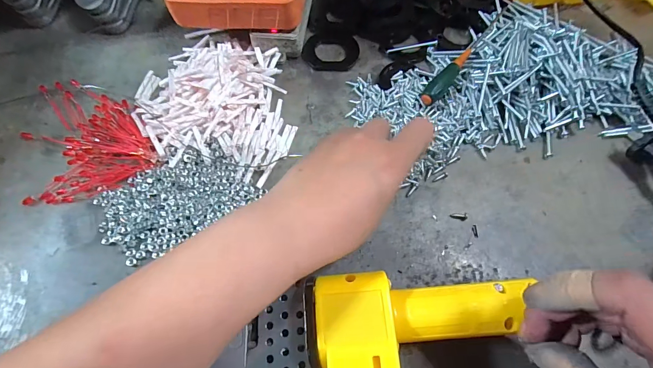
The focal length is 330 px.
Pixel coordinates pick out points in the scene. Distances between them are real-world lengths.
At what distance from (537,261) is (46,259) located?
1.290 ft

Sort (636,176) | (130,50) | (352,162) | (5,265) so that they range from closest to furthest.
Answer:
(352,162)
(5,265)
(636,176)
(130,50)

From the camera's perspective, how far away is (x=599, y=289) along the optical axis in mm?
139

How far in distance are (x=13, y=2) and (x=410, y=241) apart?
0.44m

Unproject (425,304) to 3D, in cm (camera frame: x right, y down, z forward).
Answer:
(6.2, 7.6, 20.8)

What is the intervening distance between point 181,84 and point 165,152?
0.212 ft

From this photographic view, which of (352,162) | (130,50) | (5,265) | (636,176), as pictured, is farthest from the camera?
(130,50)

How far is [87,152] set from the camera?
297 mm

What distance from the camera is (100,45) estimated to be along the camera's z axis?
1.165ft

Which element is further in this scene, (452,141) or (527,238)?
(452,141)

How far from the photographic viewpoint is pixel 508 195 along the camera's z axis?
0.970ft

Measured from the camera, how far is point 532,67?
31.8cm

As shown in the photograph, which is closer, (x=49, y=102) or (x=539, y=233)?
(x=539, y=233)

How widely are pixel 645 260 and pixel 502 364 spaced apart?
157 mm

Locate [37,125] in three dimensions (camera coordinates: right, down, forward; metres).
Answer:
(-0.271, -0.054, 0.310)

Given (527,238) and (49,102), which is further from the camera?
(49,102)

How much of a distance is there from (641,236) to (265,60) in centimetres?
37.6

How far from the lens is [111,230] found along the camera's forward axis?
27.0 centimetres

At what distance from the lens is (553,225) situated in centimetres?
28.4

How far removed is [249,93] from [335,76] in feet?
0.30

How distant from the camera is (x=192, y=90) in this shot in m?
0.30

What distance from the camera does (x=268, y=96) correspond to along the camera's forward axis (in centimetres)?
32.7

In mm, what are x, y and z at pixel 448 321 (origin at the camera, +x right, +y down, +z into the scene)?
(75, 85, 205)
